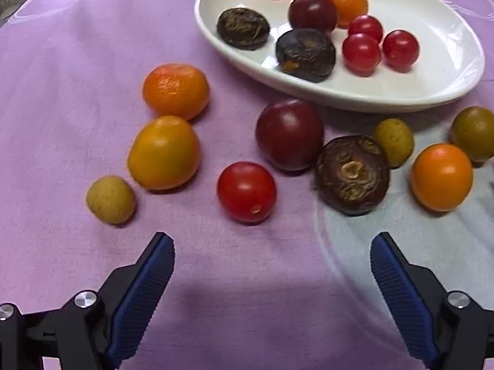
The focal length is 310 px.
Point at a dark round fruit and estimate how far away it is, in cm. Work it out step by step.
Location: (289, 127)
Opposite edges: (289, 99), (289, 171)
Apparent size = 171 - 99 = 72 px
True size ~ 3.8 cm
Distance from the camera = focal length * true size / apparent size = 310 * 3.8 / 72 = 16.4 cm
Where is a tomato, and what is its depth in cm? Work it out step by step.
Location: (246, 186)
Opposite edges: (247, 161), (247, 223)
Apparent size = 223 - 161 = 62 px
True size ~ 3.0 cm
Distance from the camera = focal length * true size / apparent size = 310 * 3.0 / 62 = 15.0 cm
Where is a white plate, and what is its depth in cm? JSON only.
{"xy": [450, 64], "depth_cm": 23.3}
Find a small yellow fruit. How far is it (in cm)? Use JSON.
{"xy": [109, 198], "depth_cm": 13.9}
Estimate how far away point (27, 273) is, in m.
0.127
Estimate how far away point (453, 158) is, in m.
0.145
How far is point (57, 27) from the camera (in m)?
0.267
